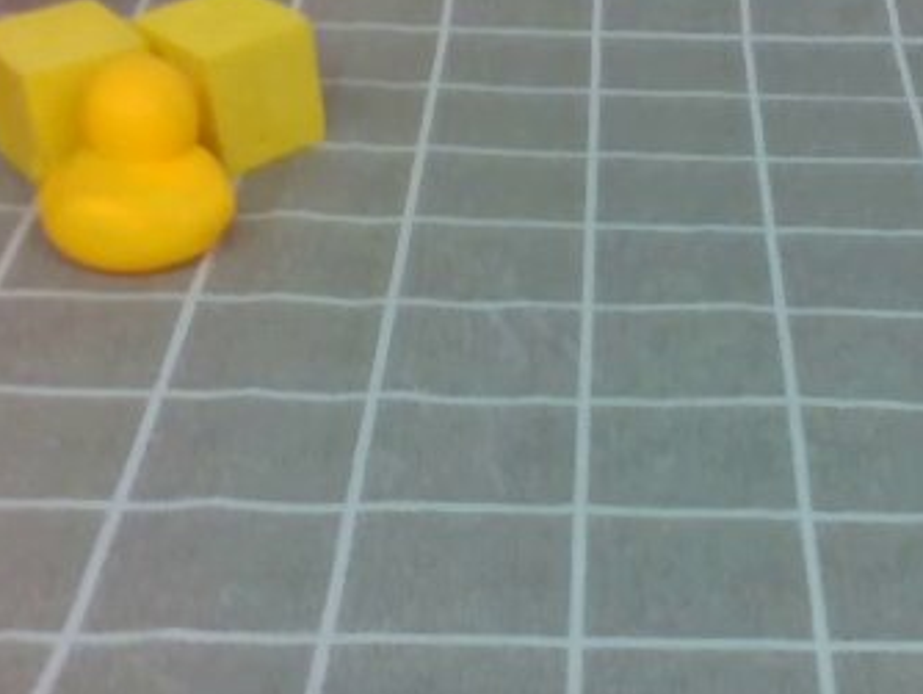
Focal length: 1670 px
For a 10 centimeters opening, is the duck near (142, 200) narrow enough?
Yep.

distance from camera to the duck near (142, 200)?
41.0 centimeters.

